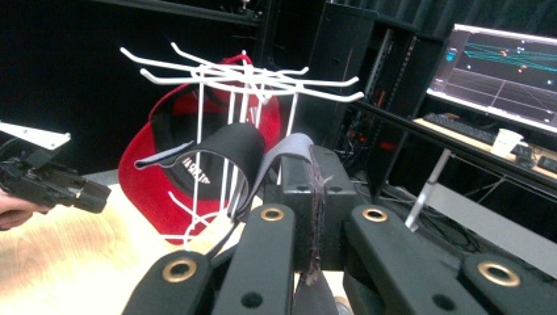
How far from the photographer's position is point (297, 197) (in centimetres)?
8.0

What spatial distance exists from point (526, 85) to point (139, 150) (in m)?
1.533

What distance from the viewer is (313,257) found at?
83 mm

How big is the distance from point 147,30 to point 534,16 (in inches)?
74.42

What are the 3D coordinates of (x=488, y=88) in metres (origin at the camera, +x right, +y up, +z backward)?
(0.969, 0.317, -1.308)

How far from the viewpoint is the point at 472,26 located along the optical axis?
4.287 ft

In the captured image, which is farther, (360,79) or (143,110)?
(360,79)

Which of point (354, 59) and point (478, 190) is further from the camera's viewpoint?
point (478, 190)

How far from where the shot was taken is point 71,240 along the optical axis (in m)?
0.535

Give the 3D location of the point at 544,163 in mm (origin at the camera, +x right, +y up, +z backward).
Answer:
(1004, -24, -1068)

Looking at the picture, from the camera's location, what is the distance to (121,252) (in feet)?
1.753

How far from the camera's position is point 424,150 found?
2.020m

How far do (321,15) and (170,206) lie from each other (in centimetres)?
125.6

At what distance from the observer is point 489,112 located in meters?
1.318

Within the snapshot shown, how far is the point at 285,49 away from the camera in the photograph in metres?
1.541

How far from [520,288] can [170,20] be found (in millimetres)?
1437

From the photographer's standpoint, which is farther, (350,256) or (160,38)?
(160,38)

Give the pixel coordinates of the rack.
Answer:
(243, 79)
